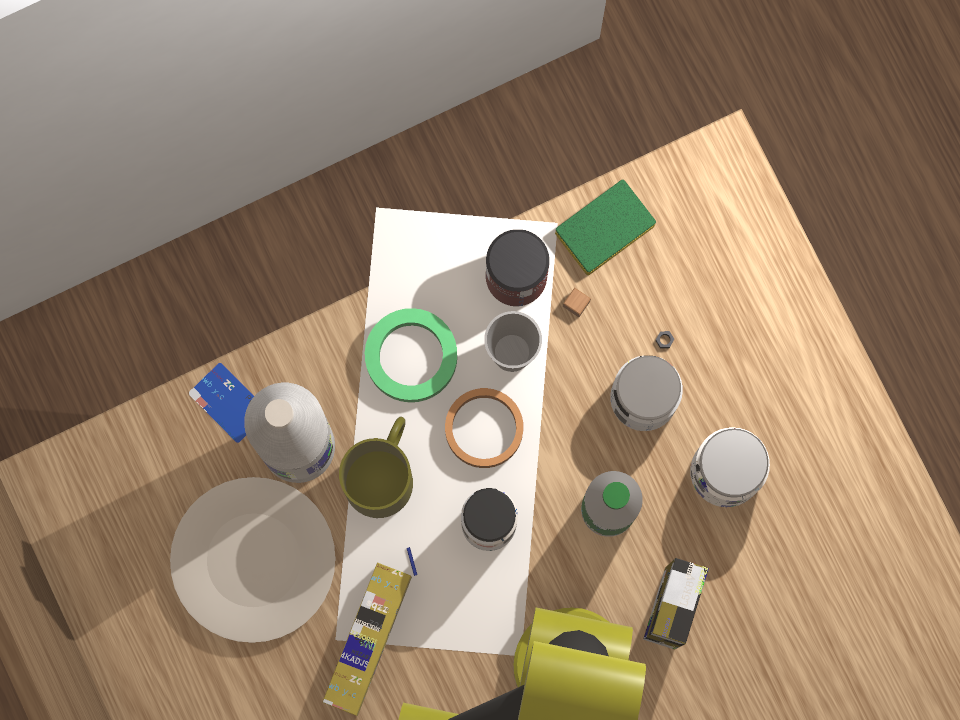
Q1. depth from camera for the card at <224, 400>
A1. Approximately 3.10 meters.

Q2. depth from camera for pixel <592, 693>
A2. Approximately 2.48 meters.

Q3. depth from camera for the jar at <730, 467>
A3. Approximately 2.99 meters.

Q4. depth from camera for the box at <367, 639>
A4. Approximately 3.02 meters.

